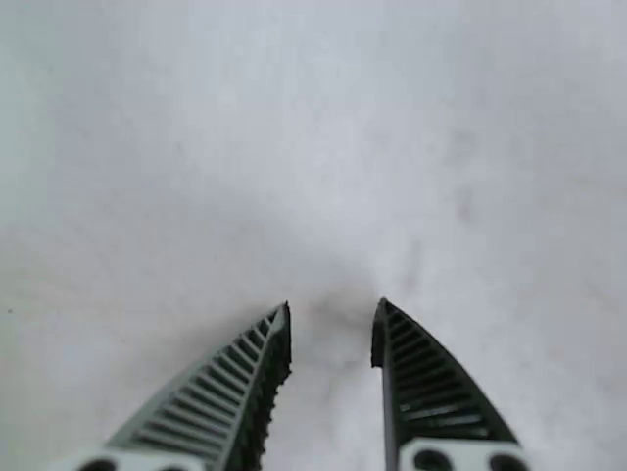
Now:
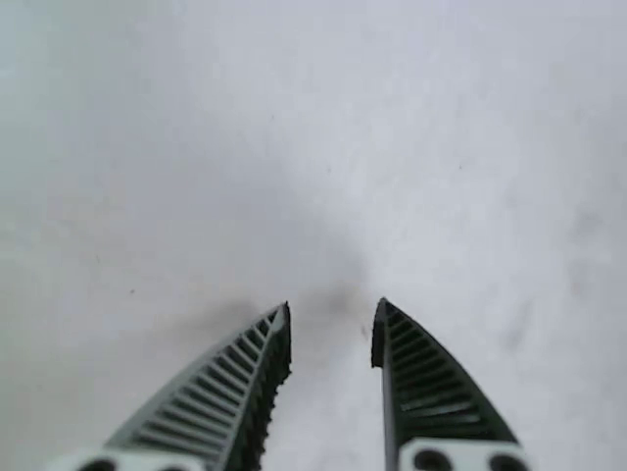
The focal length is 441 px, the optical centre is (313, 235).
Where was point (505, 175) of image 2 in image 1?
[369, 120]
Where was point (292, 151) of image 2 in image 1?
[146, 142]
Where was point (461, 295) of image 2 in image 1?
[350, 253]
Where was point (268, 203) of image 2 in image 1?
[134, 200]
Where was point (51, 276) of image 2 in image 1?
out of view
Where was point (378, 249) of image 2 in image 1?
[255, 224]
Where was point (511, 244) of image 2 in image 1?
[391, 191]
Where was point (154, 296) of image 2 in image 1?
[41, 318]
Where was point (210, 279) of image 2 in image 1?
[92, 289]
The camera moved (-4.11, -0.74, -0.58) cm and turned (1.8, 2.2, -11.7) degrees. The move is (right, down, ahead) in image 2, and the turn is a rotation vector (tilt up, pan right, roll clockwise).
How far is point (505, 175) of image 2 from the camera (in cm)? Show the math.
In image 1: (369, 120)
Lens distortion: small
With the camera's turn undone = (369, 120) rotated by (-1.8, -2.2, 11.7) degrees = (372, 147)
Shift in x = 372 − 505 = -133 px
Pixels from centre = 372 − 313 = 59 px
Depth = (focal length × move right − pixels from centre × move ahead) / shift = (441 × (-4.11) − 59 × (-0.58)) / (-133) = (-1812.51 − (-34.22)) / (-133) = -1778.29 / (-133) = 13.4 cm
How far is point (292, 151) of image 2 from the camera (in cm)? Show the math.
In image 1: (146, 142)
Lens distortion: small
With the camera's turn undone = (146, 142) rotated by (-1.8, -2.2, 11.7) degrees = (149, 121)
Shift in x = 149 − 292 = -143 px
Pixels from centre = 149 − 313 = -164 px
Depth = (focal length × move right − pixels from centre × move ahead) / shift = (441 × (-4.11) − (-164) × (-0.58)) / (-143) = (-1812.51 − 95.12) / (-143) = -1907.63 / (-143) = 13.3 cm
